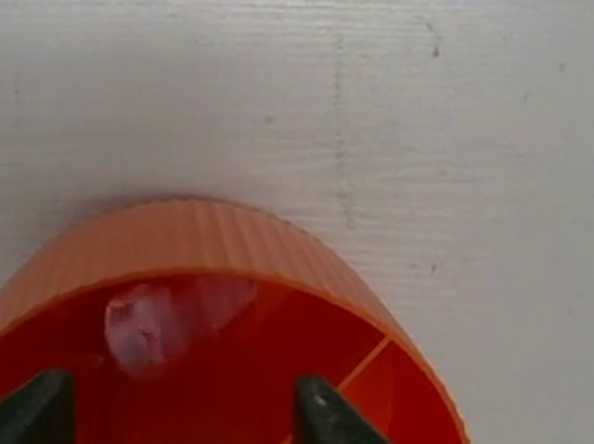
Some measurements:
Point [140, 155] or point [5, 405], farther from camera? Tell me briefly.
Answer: From the camera's viewpoint, the farther of point [140, 155] and point [5, 405] is point [140, 155].
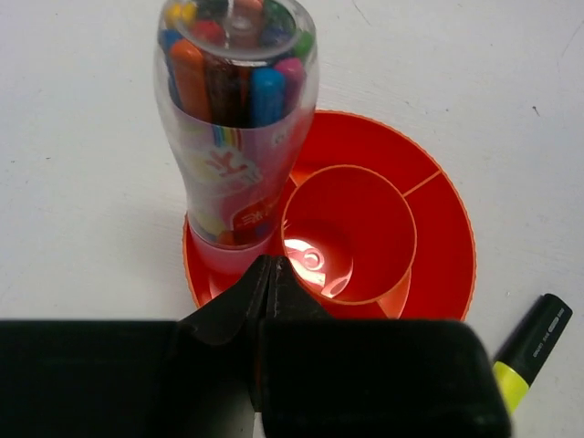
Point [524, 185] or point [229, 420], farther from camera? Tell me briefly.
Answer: From the camera's viewpoint, the farther of point [524, 185] and point [229, 420] is point [524, 185].
